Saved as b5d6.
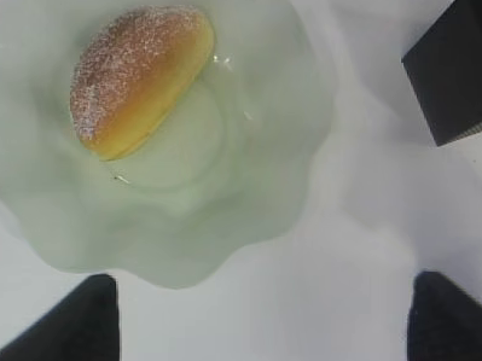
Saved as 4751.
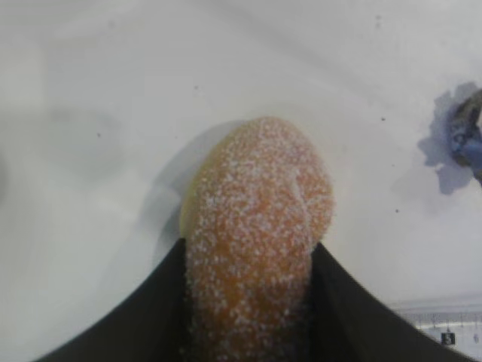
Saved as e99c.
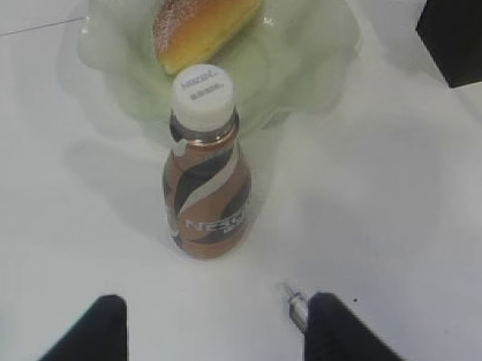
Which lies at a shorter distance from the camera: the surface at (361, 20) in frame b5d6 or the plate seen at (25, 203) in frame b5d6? The plate seen at (25, 203) in frame b5d6.
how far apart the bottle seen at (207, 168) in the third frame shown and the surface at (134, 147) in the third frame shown 15.9cm.
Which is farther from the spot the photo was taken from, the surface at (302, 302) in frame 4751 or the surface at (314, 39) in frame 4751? The surface at (314, 39) in frame 4751.
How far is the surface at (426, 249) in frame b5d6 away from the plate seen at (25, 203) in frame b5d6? 26.5cm.
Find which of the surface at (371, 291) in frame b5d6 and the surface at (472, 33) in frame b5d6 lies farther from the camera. The surface at (371, 291) in frame b5d6.
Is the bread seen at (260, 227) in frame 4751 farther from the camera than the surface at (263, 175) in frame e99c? Nope.
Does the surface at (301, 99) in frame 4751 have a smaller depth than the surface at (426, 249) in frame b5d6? Yep.
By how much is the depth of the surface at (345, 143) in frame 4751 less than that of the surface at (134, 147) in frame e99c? 30.9cm.
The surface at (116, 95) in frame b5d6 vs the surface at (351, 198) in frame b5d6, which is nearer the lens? The surface at (116, 95) in frame b5d6.
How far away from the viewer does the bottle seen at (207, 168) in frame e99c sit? 31.3cm.
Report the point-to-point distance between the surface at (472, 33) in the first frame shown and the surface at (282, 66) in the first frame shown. 11.8cm.
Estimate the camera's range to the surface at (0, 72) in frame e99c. 48.8cm.
